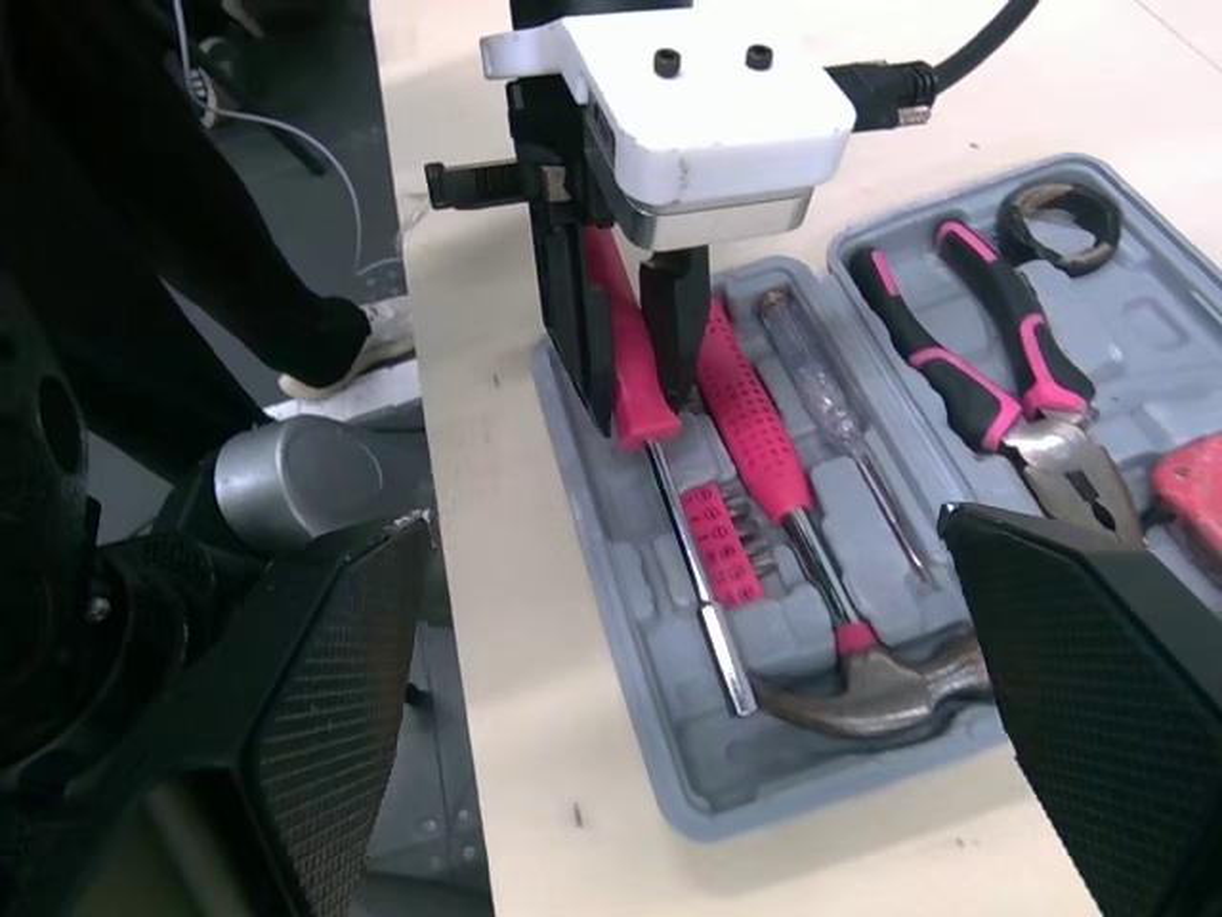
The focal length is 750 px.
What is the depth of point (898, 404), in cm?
25.7
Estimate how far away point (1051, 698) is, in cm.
7.7
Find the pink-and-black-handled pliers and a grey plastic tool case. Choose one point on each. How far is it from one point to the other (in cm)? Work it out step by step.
Pink-and-black-handled pliers: pixel (1033, 428), depth ~ 24.4 cm
Grey plastic tool case: pixel (1135, 323), depth ~ 26.8 cm
Offset across the image ~ 6.5 cm
Depth offset = 26.8 - 24.4 = 2.4 cm
Total distance = sqrt(offset across the image**2 + depth offset**2) = sqrt(6.5**2 + 2.4**2) = 6.9 cm
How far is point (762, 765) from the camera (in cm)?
22.8
